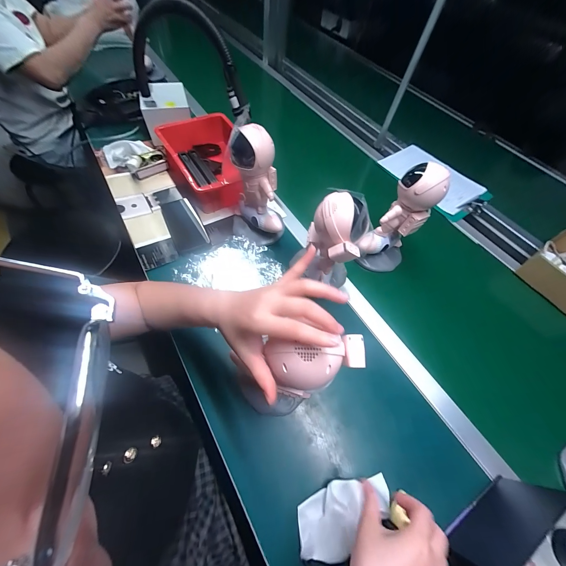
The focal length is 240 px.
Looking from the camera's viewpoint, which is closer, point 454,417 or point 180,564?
point 180,564

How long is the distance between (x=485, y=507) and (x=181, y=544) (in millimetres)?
461

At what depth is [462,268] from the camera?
0.683 metres

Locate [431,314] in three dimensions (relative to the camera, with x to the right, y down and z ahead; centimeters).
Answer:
(47.7, 10.0, 76.9)

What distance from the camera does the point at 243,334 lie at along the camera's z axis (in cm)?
24.2

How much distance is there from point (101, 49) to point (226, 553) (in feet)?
4.599

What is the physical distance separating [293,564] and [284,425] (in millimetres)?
158

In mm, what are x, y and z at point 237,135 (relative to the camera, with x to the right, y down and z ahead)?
(-79, -257, 416)

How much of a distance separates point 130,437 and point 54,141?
0.993 meters

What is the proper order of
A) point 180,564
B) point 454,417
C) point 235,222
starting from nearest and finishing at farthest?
point 180,564 → point 454,417 → point 235,222

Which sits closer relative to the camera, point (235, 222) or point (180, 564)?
point (180, 564)

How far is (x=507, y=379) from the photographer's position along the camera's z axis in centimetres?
65.9

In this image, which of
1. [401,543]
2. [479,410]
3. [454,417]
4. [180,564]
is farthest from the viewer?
[479,410]

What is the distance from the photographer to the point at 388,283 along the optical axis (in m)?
0.794

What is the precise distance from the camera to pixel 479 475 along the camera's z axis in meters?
0.380

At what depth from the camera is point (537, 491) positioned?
0.325 m

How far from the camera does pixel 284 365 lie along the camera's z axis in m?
0.241

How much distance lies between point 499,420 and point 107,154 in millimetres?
1289

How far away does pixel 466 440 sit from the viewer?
15.99 inches

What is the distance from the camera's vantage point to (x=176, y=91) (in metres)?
0.683

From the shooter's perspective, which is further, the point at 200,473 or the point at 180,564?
the point at 200,473

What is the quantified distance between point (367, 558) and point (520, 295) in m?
0.707

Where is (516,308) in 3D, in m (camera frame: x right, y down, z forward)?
(0.625, 0.069, 0.640)
